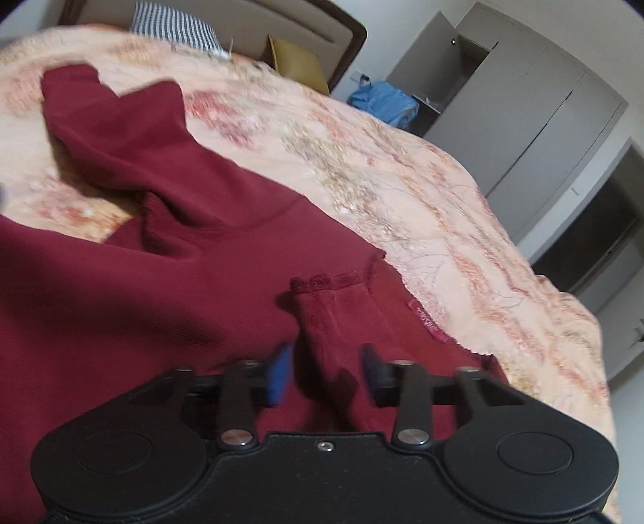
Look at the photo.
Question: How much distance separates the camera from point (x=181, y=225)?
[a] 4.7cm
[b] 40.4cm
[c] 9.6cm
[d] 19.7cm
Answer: [d] 19.7cm

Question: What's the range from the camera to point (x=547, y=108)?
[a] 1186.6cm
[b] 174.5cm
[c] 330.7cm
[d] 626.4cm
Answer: [b] 174.5cm

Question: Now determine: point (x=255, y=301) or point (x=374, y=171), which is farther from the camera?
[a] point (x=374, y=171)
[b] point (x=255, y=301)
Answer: [a] point (x=374, y=171)

